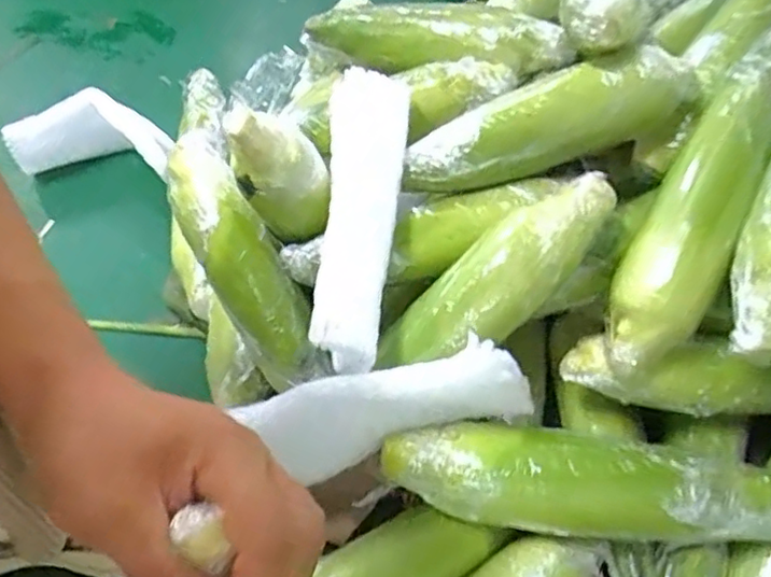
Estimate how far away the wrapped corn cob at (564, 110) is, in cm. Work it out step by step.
Endpoints: (403, 177), (692, 72)
Physical size ≈ 20.4 cm
Size in pixels = √((692 − 403)² + (177 − 72)²) = 307 px
Focal length ≈ 690 px
Distance from the camera = focal length × physical size ÷ size in pixels = 690 × 20.4 ÷ 307 = 45.9 cm
